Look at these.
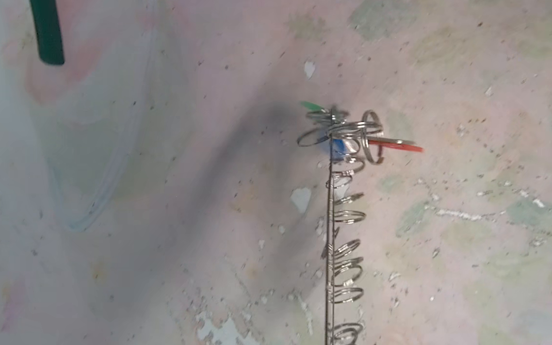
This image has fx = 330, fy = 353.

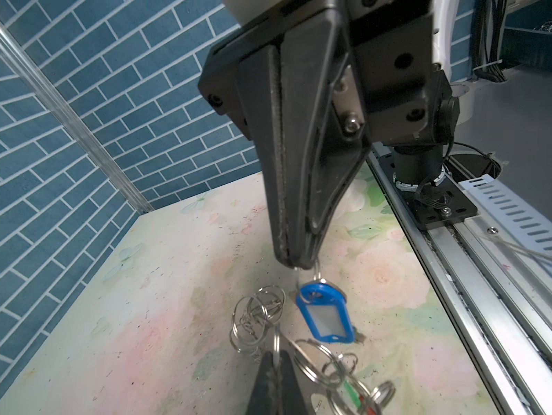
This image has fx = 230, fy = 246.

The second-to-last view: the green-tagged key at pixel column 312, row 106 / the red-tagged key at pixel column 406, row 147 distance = 8.2 cm
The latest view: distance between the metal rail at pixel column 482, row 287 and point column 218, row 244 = 41.2 cm
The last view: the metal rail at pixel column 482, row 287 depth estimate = 24.3 cm
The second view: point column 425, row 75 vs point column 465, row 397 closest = point column 425, row 75
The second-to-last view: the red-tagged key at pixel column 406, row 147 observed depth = 24.3 cm
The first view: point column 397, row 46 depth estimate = 24.3 cm
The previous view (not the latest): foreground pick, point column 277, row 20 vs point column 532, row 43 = point column 532, row 43
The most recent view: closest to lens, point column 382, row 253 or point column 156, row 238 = point column 382, row 253
